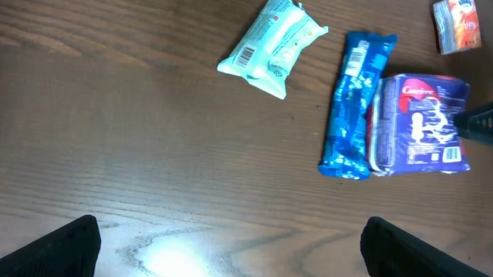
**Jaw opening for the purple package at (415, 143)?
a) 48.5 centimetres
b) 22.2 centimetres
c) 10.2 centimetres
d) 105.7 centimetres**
c

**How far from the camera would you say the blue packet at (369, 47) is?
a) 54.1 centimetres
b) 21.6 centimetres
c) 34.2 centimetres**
c

